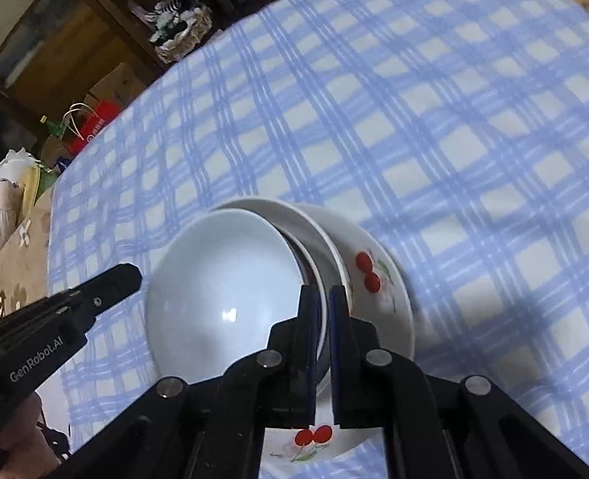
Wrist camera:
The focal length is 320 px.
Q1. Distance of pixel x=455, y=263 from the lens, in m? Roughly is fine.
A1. I'd say 0.20 meters.

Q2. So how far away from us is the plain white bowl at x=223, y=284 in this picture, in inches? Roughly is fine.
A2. Somewhere near 7 inches.

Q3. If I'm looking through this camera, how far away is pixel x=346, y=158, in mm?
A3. It's 255 millimeters away.

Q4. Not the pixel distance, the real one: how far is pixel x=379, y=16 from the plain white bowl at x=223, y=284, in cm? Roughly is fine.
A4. Best guess: 33 centimeters.

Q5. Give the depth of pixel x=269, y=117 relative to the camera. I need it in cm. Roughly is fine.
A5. Close to 31 centimeters.

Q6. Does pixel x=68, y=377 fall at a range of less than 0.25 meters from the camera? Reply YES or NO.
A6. NO

